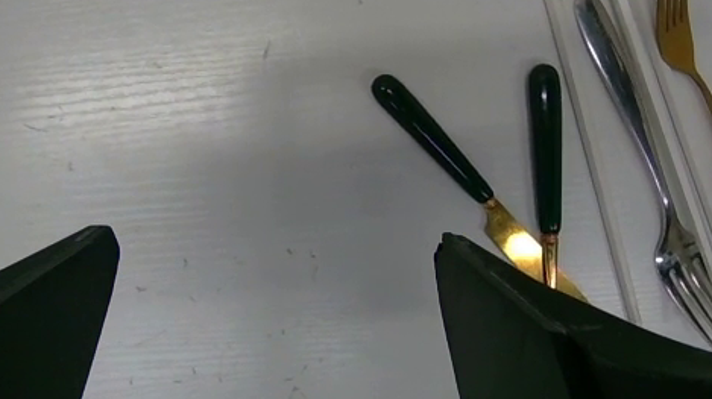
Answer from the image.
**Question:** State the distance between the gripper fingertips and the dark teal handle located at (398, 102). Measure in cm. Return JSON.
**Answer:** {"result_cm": 15.3}

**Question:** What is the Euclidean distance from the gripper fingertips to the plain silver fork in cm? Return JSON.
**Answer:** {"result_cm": 26.1}

